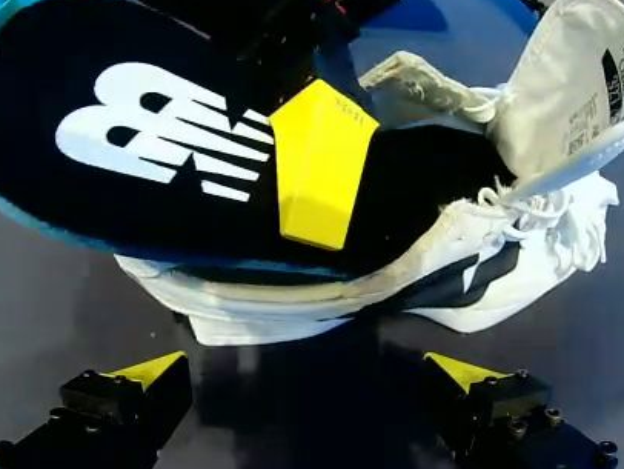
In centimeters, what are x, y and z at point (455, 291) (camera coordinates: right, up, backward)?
(6.1, -2.4, -12.8)

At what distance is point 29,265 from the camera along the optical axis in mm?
193

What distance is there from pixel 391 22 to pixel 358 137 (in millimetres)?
297

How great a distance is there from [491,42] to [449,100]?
0.942 feet

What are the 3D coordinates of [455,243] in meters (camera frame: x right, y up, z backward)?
(0.042, -0.003, -0.089)

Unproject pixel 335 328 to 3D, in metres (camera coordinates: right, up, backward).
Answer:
(0.014, -0.054, -0.181)

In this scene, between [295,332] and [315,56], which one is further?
[295,332]

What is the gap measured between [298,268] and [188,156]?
0.039 metres

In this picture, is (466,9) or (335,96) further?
(466,9)

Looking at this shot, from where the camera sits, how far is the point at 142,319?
18.1cm

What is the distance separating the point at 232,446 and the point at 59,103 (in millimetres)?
185

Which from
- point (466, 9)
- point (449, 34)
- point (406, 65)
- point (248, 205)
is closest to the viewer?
point (248, 205)

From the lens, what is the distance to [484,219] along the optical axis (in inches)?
3.45

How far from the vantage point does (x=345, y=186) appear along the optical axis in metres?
0.080

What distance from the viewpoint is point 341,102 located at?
0.077 metres

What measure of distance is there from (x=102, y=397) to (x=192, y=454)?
12.8cm

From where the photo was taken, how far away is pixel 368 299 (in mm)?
102

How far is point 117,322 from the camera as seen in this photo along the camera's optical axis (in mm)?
180

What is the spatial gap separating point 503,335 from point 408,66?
170mm

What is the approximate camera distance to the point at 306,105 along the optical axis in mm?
76

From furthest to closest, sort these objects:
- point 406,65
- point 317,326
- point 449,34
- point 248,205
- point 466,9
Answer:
point 466,9 > point 449,34 > point 317,326 > point 406,65 > point 248,205

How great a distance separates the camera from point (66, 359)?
16.8 cm

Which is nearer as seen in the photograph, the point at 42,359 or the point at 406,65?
the point at 406,65
